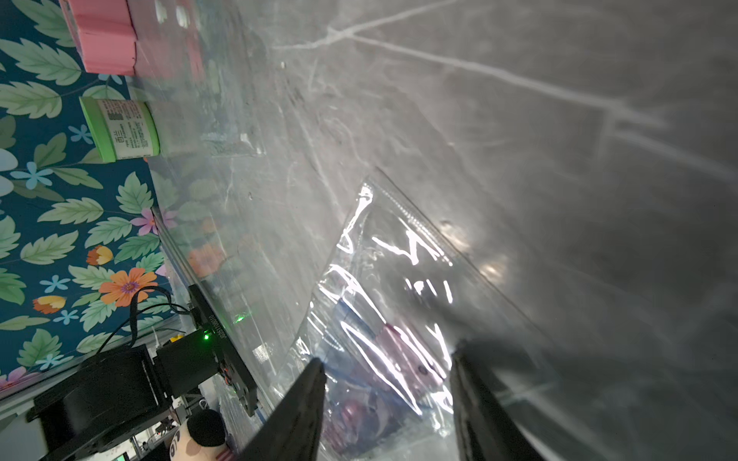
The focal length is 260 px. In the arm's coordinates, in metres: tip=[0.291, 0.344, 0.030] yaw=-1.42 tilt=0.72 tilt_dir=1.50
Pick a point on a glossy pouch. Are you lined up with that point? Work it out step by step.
Glossy pouch: at (399, 279)
Where the gripper would land, going straight down: (413, 340)
Offset right in the picture ≈ -0.007 m
Offset up in the picture ≈ 0.024 m
Picture right, in the arm's axes = (cos(yaw), sin(yaw)) = (cos(-1.42), sin(-1.42)) = (0.150, -0.989)
Picture up, in the arm's axes = (-sin(yaw), cos(yaw)) = (0.989, 0.150)
Move = offset right × picture right + offset up × picture up = -0.007 × (0.150, -0.989) + 0.024 × (0.989, 0.150) = (0.023, 0.011) m
Target = tip + move = (0.291, 0.344) + (0.023, 0.011) = (0.314, 0.355) m
Distance to move = √(0.023² + 0.011²) = 0.025 m
Lined up (within 0.02 m)? 0.025 ≥ 0.02, so no
